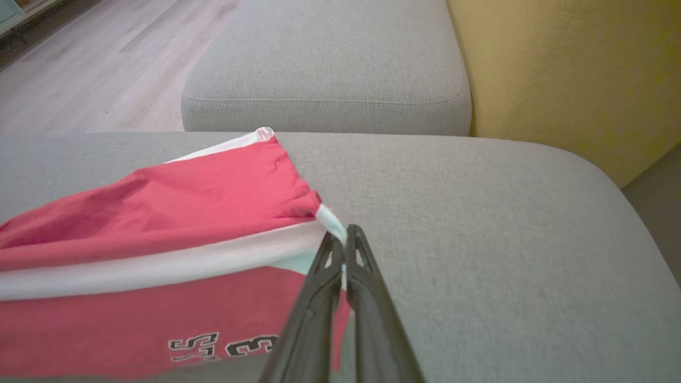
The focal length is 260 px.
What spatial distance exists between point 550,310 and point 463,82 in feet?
1.318

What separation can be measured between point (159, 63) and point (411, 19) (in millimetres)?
1288

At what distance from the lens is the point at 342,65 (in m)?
0.457

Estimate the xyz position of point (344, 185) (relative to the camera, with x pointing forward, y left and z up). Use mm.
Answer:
(283, -4, 30)

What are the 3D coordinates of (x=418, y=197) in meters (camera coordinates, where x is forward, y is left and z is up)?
(0.271, -0.081, 0.016)

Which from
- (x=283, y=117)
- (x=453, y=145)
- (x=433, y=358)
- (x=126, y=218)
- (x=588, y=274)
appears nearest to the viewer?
(x=433, y=358)

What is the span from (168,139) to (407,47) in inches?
17.08

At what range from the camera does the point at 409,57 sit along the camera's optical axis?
1.522 feet

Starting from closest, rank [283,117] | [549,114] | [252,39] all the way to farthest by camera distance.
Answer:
[549,114], [283,117], [252,39]

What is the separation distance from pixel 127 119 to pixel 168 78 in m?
0.288

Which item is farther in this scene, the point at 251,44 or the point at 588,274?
the point at 251,44

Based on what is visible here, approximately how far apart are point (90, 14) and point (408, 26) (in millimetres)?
2519

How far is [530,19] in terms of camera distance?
1.086 feet

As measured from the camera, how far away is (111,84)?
1172 millimetres

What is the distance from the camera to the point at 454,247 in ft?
0.776

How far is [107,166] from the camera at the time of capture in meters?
0.323

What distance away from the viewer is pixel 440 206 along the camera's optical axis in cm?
26.4

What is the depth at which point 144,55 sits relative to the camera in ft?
4.288

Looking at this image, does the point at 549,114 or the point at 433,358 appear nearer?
the point at 433,358

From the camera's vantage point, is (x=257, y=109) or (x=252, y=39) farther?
(x=252, y=39)

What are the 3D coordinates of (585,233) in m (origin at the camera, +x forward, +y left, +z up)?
(0.247, -0.238, -0.020)

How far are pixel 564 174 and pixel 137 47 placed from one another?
191.8 cm

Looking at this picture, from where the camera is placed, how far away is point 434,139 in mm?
345
